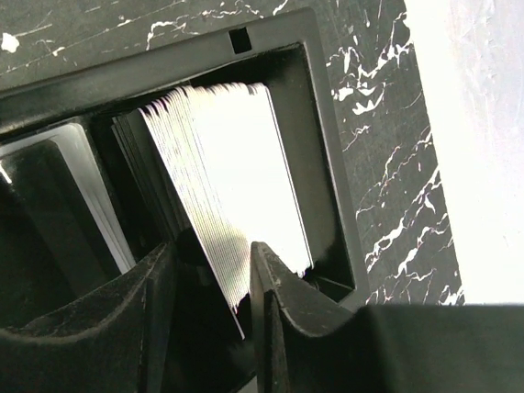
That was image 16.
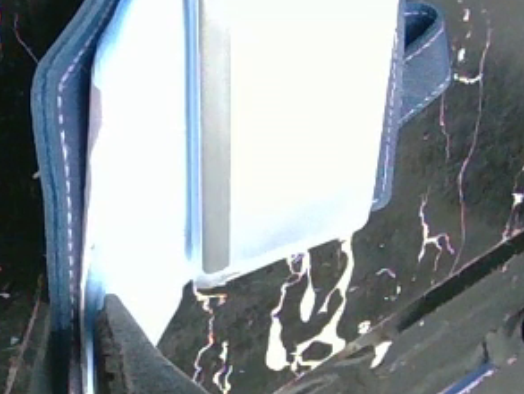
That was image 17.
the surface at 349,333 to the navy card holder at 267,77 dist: 143 mm
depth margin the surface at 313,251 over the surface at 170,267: 70 mm
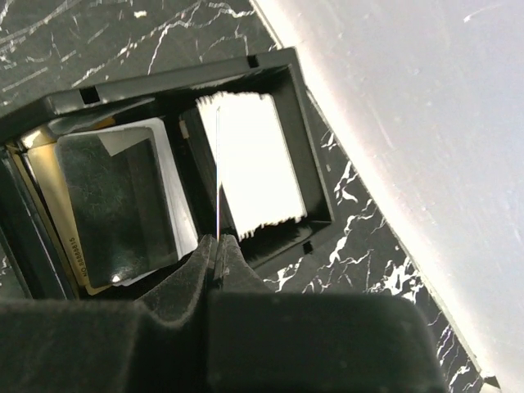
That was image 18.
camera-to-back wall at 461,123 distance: 280 mm
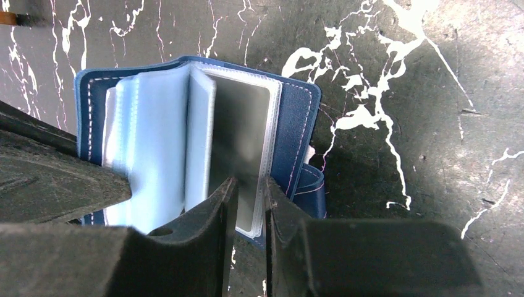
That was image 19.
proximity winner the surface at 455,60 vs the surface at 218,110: the surface at 455,60
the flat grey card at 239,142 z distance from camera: 143 mm
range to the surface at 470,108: 101 mm
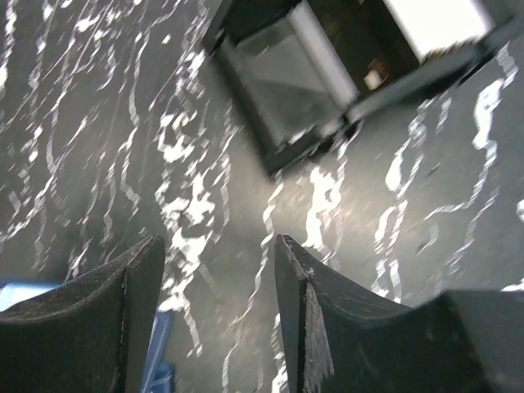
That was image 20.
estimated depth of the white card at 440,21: 237 mm
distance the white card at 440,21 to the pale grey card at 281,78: 112 mm
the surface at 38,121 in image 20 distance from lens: 313 mm
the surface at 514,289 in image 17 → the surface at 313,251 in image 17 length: 162 mm
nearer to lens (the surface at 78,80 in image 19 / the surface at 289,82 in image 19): the surface at 78,80 in image 19
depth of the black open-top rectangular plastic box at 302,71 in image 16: 179 mm
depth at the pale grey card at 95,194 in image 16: 158 mm
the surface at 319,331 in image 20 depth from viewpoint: 72 mm
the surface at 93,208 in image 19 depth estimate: 114 mm
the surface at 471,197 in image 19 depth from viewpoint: 109 mm
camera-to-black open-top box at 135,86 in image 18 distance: 158 mm
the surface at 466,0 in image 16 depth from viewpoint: 286 mm
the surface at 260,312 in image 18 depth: 33 mm
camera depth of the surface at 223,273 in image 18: 97 mm
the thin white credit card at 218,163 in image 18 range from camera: 207 mm
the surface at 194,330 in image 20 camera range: 290 mm
